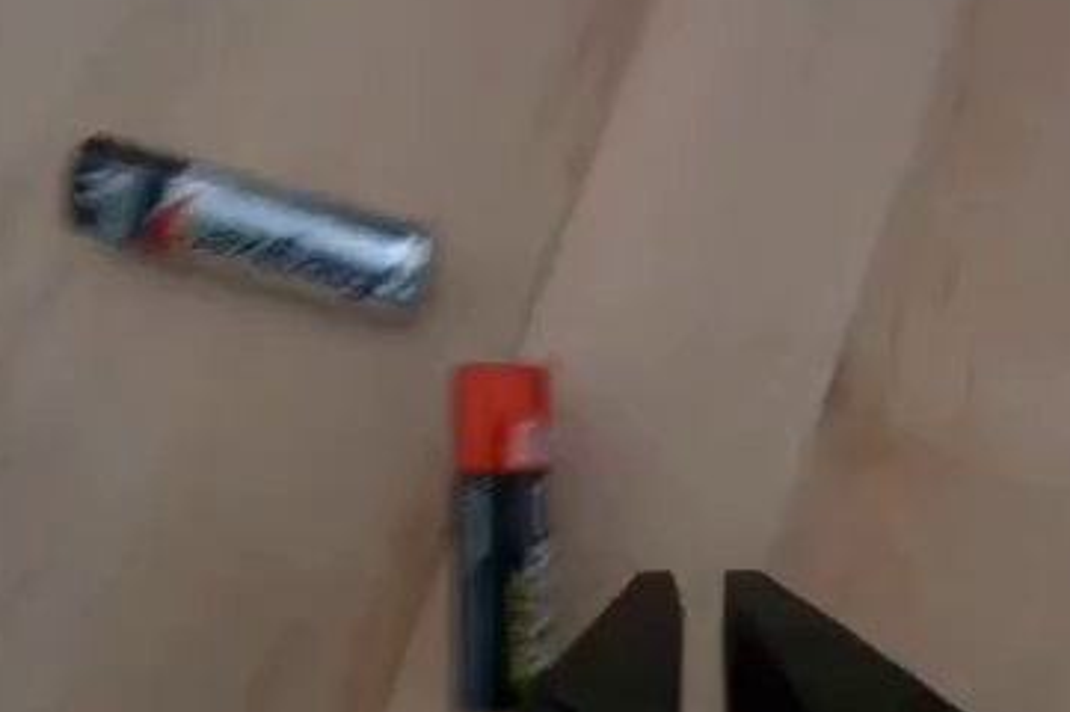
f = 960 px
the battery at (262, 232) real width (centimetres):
1.3
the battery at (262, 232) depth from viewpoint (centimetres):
13.0
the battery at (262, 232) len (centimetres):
4.9
